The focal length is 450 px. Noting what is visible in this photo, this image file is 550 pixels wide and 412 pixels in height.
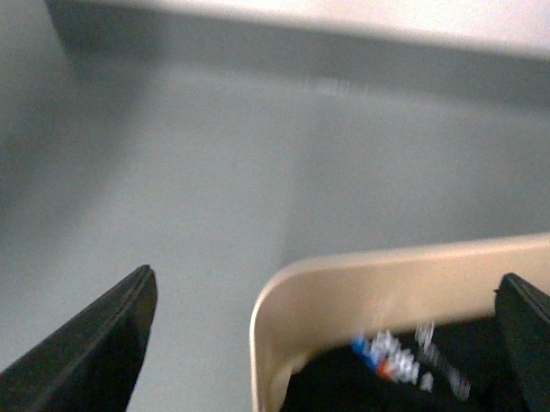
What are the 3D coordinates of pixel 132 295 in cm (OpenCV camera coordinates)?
(-2.7, 1.7, 8.7)

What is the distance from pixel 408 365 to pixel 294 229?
258 mm

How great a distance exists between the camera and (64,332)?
0.08m

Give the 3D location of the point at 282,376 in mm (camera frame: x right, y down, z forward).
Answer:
(8, 168, 443)

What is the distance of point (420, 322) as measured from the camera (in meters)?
0.46

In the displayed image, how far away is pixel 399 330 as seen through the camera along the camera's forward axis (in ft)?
1.51

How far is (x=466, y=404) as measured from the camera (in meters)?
0.41

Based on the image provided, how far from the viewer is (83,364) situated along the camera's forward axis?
0.07m

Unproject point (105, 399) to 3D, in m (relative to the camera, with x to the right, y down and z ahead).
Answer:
(-0.030, 0.034, 0.079)

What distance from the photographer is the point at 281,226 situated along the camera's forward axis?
2.111 ft

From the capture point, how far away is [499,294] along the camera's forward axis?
0.327ft

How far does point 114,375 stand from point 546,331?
8.0 cm

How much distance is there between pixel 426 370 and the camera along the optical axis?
1.438 ft

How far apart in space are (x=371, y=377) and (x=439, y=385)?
65 millimetres

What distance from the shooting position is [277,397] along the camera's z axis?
1.400 feet

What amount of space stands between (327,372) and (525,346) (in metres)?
0.37
